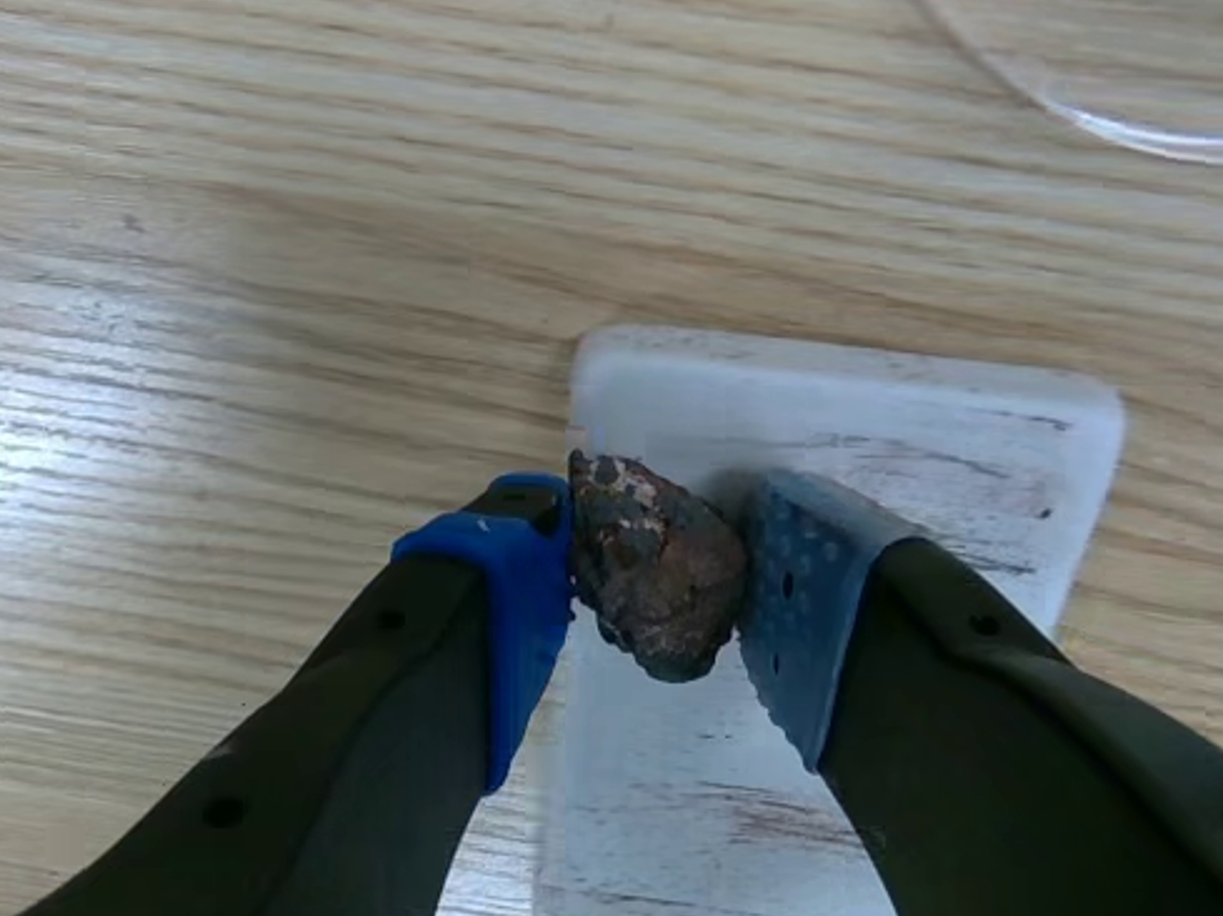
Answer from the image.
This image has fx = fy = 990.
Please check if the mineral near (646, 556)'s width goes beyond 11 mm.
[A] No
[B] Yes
[B]
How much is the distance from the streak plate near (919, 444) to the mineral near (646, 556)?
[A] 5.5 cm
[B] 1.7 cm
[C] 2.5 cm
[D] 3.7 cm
[D]
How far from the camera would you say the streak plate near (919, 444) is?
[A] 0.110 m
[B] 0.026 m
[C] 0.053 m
[A]
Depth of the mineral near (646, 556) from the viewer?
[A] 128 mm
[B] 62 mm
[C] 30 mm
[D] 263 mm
[A]
